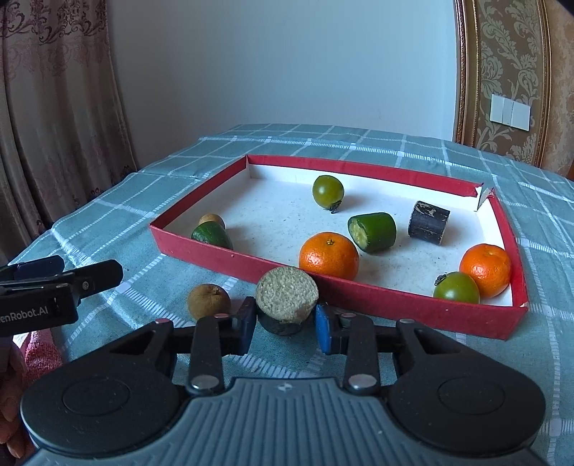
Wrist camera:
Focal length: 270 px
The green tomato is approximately 34 mm in width.
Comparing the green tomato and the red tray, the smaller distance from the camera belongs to the red tray.
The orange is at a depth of 176 mm.
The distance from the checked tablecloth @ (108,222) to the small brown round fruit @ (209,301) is 256 mm.
